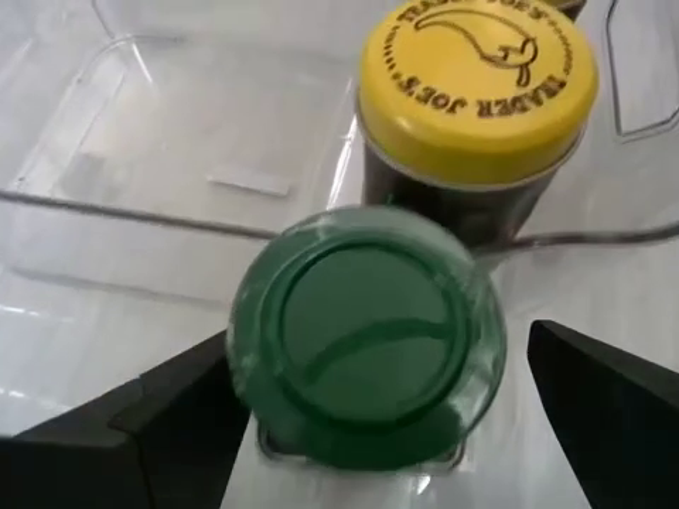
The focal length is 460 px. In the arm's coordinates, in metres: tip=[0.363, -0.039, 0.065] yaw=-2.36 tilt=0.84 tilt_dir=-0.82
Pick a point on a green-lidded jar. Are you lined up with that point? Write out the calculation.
Green-lidded jar: at (365, 337)
Where the gripper would land if lowered vertically: (396, 339)
Gap right in the picture ≈ -0.009 m
Gap up in the picture ≈ -0.012 m
Picture right, in the arm's axes = (cos(yaw), sin(yaw)) = (cos(-2.36), sin(-2.36)) = (-0.710, -0.704)
Picture up, in the arm's axes = (-sin(yaw), cos(yaw)) = (0.704, -0.710)
Move = gap right × picture right + gap up × picture up = -0.009 × (-0.710, -0.704) + (-0.012) × (0.704, -0.710) = (-0.002, 0.015) m
Target = tip + move = (0.363, -0.039) + (-0.002, 0.015) = (0.361, -0.024) m
Distance to move = √((-0.002)² + 0.015²) = 0.015 m
Lined up (within 0.02 m)? 0.015 < 0.02, so yes
